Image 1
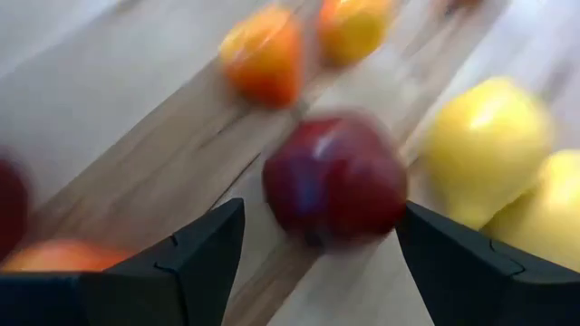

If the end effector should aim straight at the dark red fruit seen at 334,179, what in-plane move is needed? Adjust 0.3 cm to the right and 2.0 cm up.
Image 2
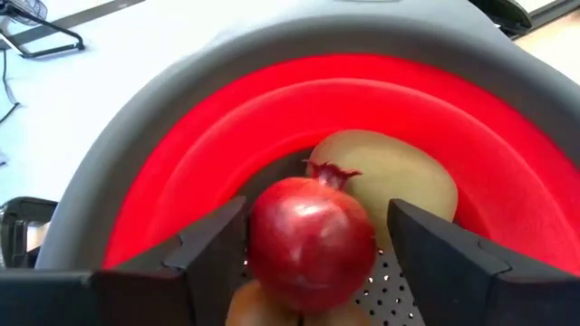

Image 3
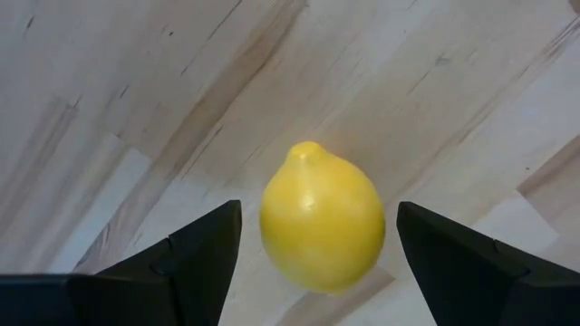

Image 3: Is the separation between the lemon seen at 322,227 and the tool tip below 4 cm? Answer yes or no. Yes
